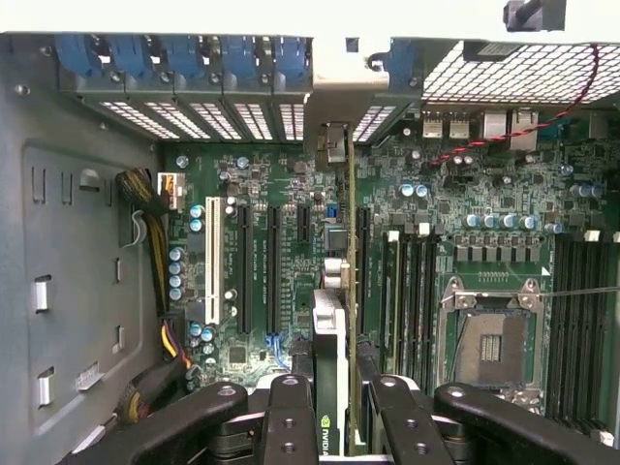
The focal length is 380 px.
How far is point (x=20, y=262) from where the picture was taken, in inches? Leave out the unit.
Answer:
5.4
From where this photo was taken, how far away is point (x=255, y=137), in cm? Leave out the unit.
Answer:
24.6
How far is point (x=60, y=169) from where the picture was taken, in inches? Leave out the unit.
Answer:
6.3
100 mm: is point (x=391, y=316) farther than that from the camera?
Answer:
Yes
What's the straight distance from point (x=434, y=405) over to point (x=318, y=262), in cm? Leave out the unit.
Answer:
17.5
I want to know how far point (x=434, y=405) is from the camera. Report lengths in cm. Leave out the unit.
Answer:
9.9
